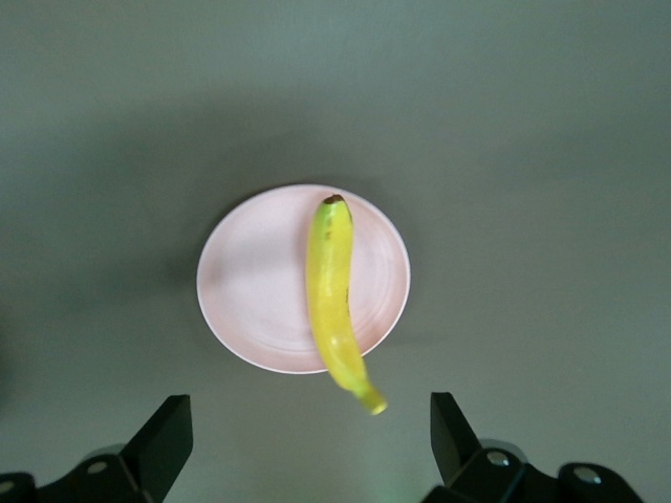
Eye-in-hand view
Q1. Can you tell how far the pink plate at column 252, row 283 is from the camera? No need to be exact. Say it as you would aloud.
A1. Fifteen inches.

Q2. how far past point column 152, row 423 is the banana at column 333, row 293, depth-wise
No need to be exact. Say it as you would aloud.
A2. Nine inches.

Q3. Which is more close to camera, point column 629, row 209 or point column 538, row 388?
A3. Point column 629, row 209.

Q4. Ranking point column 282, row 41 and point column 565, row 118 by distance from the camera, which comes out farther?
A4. Point column 565, row 118.

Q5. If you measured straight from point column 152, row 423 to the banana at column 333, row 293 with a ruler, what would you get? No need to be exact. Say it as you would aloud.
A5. Ten inches.

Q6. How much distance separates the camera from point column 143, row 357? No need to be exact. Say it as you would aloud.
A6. Sixteen inches.

